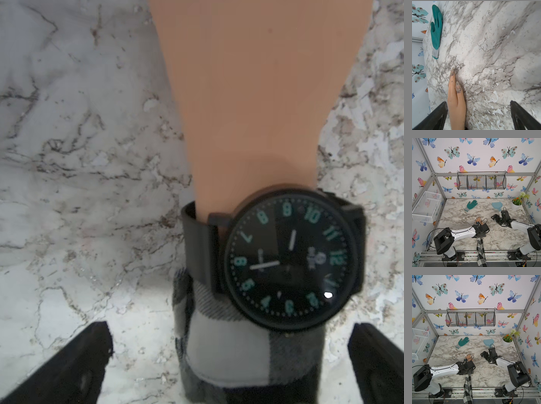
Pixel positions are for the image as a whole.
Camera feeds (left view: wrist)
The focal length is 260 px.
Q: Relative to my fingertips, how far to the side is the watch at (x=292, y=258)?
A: 0.021 metres right.
